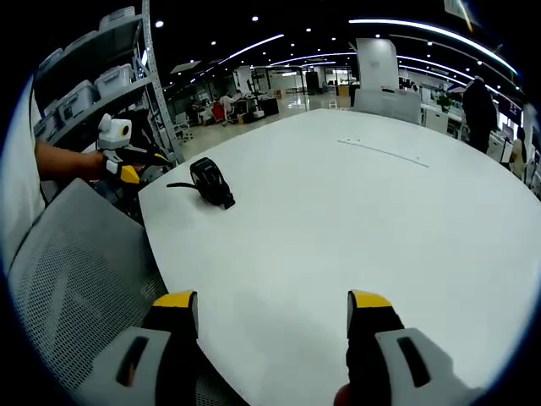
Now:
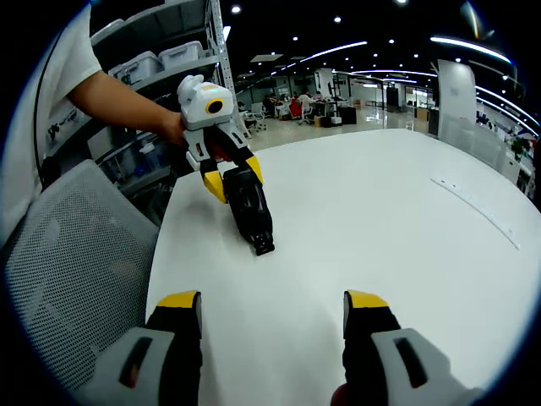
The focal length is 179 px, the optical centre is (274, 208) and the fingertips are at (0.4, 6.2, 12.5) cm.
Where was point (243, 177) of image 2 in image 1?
[205, 164]
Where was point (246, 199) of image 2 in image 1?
[211, 174]
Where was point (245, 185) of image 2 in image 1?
[210, 169]
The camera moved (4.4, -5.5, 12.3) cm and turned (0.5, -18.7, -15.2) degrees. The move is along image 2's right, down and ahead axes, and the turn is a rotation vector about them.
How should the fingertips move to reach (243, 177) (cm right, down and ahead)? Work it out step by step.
In image 1: (205, 164)
Lens distortion: too large to triangulate
Estimated depth ~ 21.0 cm
Right of the camera ~ -3.7 cm
Down from the camera ~ -3.8 cm
From the fingertips = (right, down, depth) - fingertips = (-3.7, -3.8, 21.0) - (0.4, 6.2, 12.5) = (-4.1, -10.0, 8.5) cm
Would closing now pinch that exact spot? no
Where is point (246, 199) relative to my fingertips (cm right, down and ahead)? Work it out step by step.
In image 1: (211, 174)
Lens distortion: small
Without the rotation = (211, 174) rotated by (-0.5, 18.7, 15.2) degrees = (281, 170)
Disparity in x = 281 - 246 = 35 px
Pixels from centre = 281 - 274 = 7 px
Depth = (focal length * move right - pixels from centre * move ahead) / disparity = (179 * 4.4 - 7 * 12.3) / 35 = (787.6 - 86.1) / 35 = 701.5 / 35 = 20.0 cm
Right of the camera = (x - centre x) * depth / focal length = (246 - 274) * 20.0 / 179 = -3.1 cm
Down from the camera = (y - centre y) * depth / focal length = (199 - 208) * 20.0 / 179 = -1.0 cm
From the fingertips = (right, down, depth) - fingertips = (-3.1, -1.0, 20.0) - (0.4, 6.2, 12.5) = (-3.5, -7.2, 7.5) cm
Would closing now pinch that exact spot? no
